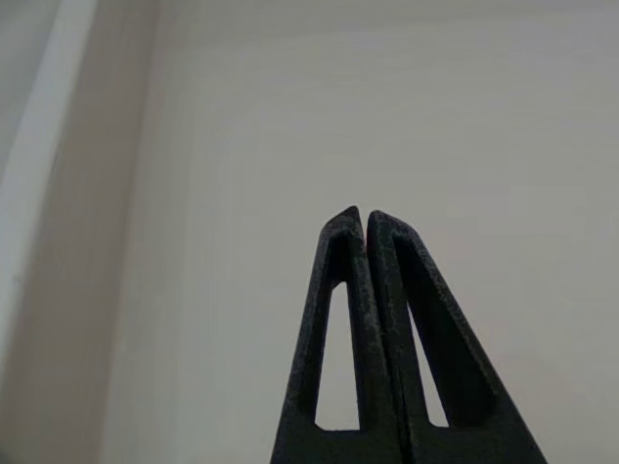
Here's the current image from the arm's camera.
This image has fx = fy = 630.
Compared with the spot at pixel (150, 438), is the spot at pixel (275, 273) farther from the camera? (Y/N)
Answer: Y
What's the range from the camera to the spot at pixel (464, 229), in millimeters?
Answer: 241 mm
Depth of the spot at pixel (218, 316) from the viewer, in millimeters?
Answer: 226 mm
